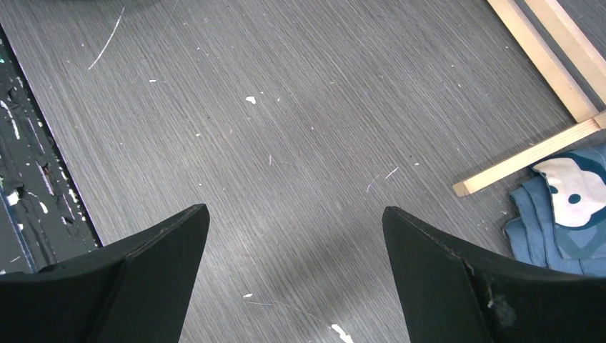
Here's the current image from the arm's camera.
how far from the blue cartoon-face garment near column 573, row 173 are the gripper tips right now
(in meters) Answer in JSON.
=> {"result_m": 0.247}
